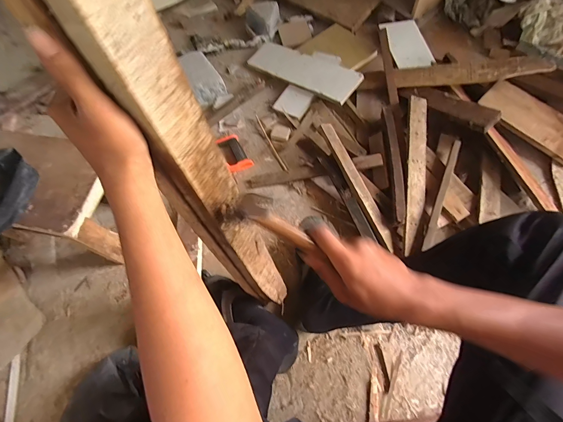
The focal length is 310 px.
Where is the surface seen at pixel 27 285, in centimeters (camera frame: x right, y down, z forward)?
(-65.6, 19.2, 78.8)

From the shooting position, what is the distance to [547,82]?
0.858 meters

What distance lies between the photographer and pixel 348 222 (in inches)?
31.81

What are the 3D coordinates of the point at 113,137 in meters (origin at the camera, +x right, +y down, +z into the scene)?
(-0.137, -0.060, 0.248)

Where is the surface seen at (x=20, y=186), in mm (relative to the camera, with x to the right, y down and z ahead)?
(-532, -50, 623)

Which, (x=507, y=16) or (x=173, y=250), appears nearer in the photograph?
(x=173, y=250)

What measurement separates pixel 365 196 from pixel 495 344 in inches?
19.88

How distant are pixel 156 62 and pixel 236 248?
10.67 inches

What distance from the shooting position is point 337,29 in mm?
1105

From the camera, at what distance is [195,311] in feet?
0.823

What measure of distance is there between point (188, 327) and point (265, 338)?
334 mm

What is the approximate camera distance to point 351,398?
0.681 m

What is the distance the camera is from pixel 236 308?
665 mm

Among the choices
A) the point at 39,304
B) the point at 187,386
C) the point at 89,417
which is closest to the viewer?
the point at 187,386

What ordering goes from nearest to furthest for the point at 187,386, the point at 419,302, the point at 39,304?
the point at 187,386 → the point at 419,302 → the point at 39,304

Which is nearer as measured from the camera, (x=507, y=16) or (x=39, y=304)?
(x=39, y=304)

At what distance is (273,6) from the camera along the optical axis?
1124 mm

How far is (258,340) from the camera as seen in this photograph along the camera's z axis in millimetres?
500

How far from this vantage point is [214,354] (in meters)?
0.242

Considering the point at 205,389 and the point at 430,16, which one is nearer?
the point at 205,389

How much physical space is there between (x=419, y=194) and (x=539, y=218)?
0.308 m

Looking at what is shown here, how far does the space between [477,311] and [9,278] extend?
1.040 meters

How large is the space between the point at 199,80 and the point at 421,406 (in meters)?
1.070
